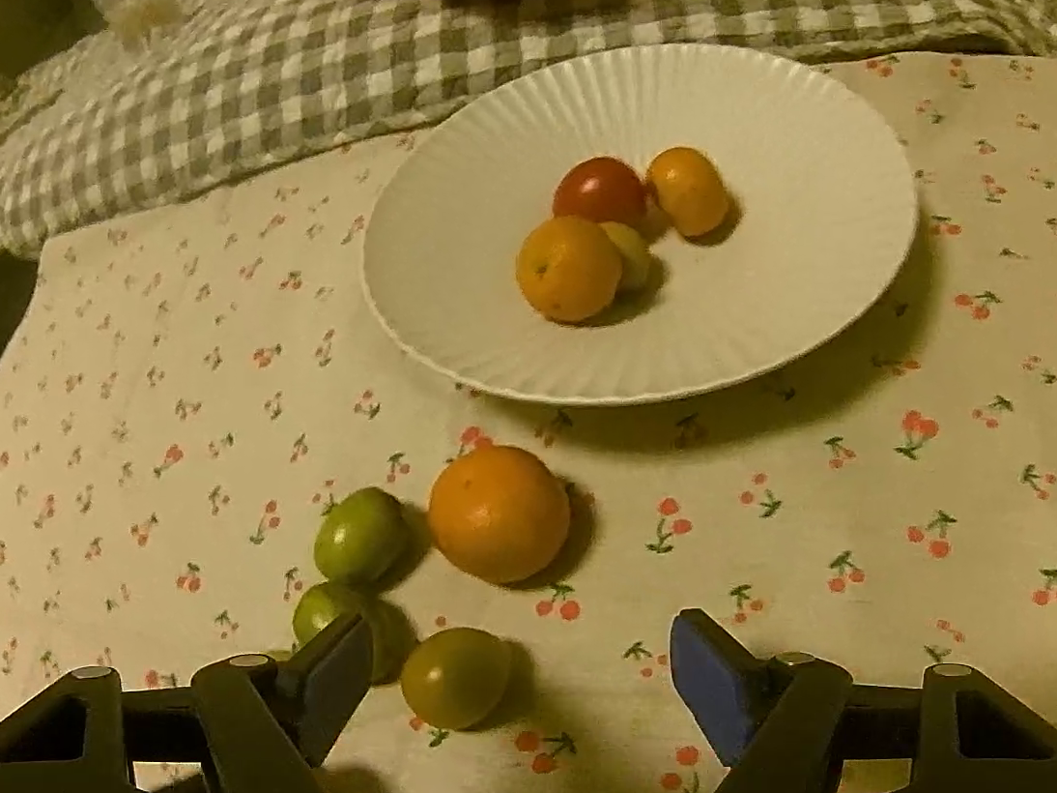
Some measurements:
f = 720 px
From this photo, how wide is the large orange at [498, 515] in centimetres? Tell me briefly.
Something like 4.2 cm.

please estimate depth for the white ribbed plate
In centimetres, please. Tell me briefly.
It's roughly 24.6 cm from the lens.

